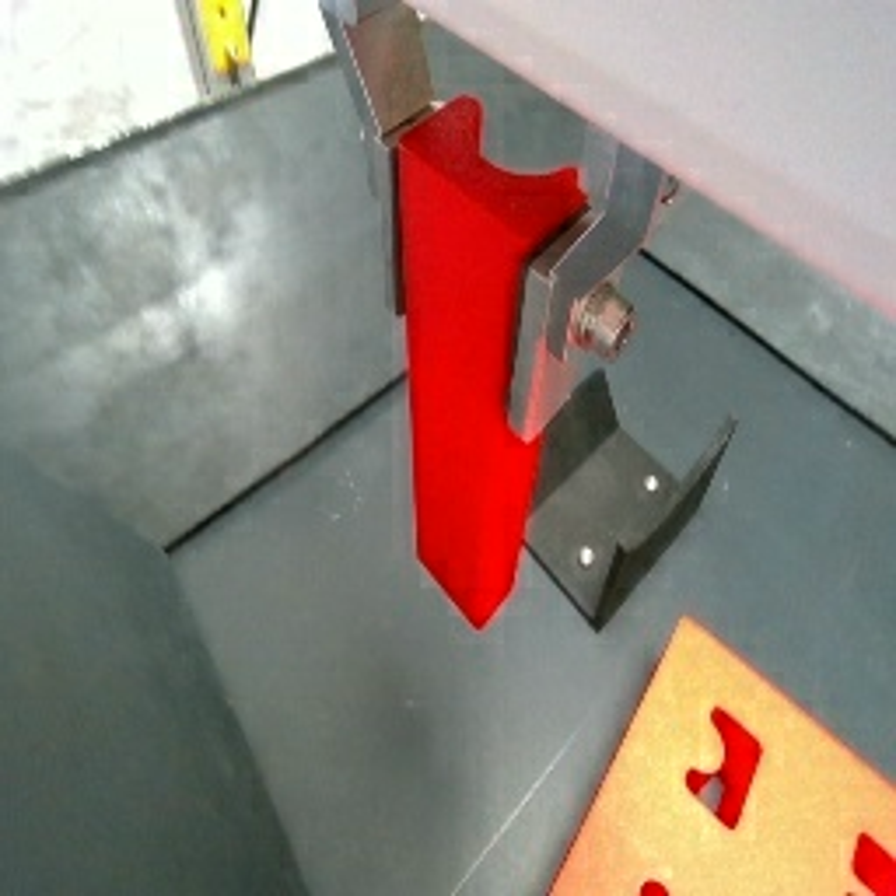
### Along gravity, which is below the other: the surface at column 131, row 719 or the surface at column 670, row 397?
the surface at column 670, row 397

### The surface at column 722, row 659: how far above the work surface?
50mm

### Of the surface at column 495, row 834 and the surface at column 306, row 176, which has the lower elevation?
the surface at column 495, row 834

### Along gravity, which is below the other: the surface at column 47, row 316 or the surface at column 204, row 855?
the surface at column 204, row 855

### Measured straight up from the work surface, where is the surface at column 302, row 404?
26mm

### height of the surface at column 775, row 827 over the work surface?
51mm

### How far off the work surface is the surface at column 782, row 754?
50mm

